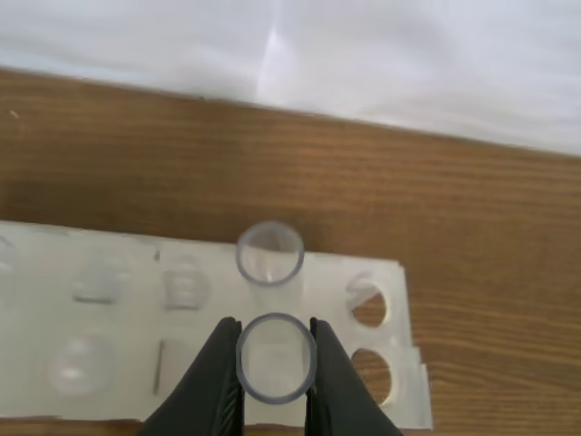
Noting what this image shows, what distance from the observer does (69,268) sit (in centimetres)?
12.3

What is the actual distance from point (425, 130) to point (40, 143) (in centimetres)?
26.8

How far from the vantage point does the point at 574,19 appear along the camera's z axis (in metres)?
0.236

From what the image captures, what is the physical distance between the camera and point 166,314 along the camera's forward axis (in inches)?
4.93

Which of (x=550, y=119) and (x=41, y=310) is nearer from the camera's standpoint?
(x=41, y=310)

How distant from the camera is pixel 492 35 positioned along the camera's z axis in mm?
244

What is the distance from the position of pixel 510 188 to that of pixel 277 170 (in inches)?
7.22

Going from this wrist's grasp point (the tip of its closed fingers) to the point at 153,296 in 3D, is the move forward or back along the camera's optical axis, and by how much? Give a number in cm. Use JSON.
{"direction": "forward", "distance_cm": 2.7}

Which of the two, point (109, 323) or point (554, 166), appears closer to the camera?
point (109, 323)

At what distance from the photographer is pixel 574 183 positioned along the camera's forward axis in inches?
12.95

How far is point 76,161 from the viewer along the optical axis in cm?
23.4

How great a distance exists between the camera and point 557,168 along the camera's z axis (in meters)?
0.333

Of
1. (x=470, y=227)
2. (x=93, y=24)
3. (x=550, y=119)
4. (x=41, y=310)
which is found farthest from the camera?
(x=550, y=119)

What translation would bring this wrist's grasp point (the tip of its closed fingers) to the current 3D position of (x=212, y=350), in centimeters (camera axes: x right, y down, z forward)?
(-1.1, -0.7, -2.6)

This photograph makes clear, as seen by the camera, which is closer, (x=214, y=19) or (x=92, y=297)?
(x=92, y=297)

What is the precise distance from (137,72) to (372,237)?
189mm

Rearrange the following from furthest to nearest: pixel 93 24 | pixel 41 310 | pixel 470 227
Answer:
1. pixel 470 227
2. pixel 93 24
3. pixel 41 310

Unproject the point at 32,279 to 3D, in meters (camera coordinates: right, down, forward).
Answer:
(-0.081, 0.019, 0.119)

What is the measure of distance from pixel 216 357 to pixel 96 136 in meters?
0.218

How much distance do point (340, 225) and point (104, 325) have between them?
0.169m

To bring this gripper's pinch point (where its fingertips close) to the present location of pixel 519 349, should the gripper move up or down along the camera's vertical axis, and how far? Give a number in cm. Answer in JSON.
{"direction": "down", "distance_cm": 5.0}

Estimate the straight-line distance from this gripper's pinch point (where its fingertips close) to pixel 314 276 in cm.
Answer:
4.3

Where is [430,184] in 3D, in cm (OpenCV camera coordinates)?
(10.2, -2.4, 29.3)

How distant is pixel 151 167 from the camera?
24.3 cm

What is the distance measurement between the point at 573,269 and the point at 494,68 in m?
0.152

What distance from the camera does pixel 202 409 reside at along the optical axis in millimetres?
58

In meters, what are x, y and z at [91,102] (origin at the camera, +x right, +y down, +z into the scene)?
(-0.130, -0.076, 0.254)
